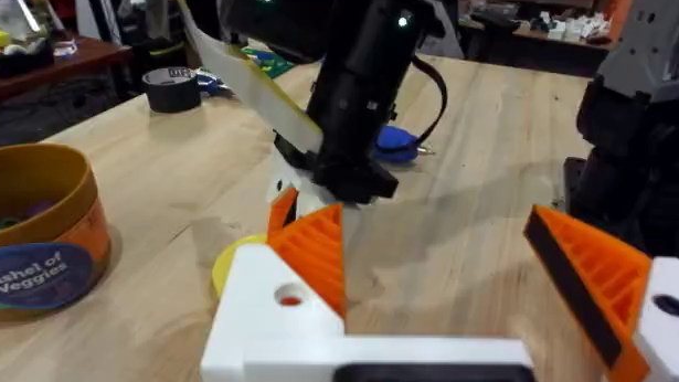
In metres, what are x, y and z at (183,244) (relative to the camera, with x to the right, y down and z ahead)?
(-0.161, 0.055, 0.416)

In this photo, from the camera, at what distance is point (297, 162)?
0.272 metres

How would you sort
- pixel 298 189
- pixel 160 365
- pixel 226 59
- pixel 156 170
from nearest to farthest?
pixel 226 59, pixel 298 189, pixel 160 365, pixel 156 170

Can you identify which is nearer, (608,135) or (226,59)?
(226,59)

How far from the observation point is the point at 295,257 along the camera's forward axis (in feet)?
0.499

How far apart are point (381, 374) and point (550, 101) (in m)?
0.767

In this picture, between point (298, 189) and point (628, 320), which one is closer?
point (628, 320)

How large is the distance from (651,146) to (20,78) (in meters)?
1.382

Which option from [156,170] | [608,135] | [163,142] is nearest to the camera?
[608,135]

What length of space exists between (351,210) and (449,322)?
142 millimetres

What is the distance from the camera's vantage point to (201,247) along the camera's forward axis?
41.1cm

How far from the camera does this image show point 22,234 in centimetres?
28.8

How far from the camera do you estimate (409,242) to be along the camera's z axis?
0.420 metres

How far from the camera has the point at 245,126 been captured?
63.7 centimetres

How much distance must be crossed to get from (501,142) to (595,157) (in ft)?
0.647

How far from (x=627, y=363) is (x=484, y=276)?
0.235m

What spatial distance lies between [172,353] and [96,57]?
1244 millimetres

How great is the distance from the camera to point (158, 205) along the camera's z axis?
46.8 centimetres

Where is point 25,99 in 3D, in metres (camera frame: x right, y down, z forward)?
(-2.348, -0.681, 3.032)

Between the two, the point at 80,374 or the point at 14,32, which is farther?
the point at 14,32

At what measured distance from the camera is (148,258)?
39.7 centimetres

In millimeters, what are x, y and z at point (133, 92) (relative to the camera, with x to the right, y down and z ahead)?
(-1427, -683, 2798)

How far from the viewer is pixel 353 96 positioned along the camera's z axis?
253mm
